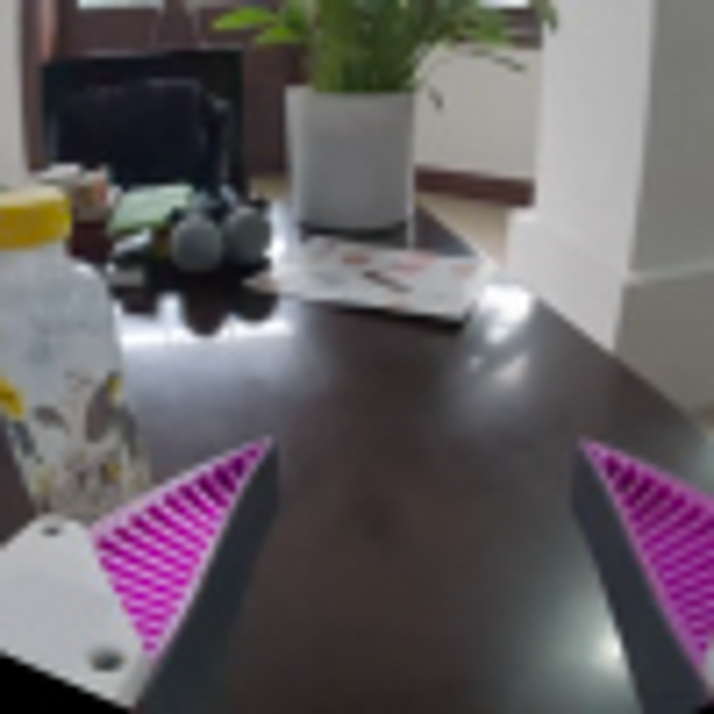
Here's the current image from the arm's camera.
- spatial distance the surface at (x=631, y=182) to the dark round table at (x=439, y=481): 1.07 m
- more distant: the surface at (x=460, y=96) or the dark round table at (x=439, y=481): the surface at (x=460, y=96)
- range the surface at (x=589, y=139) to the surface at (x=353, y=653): 1.33 m
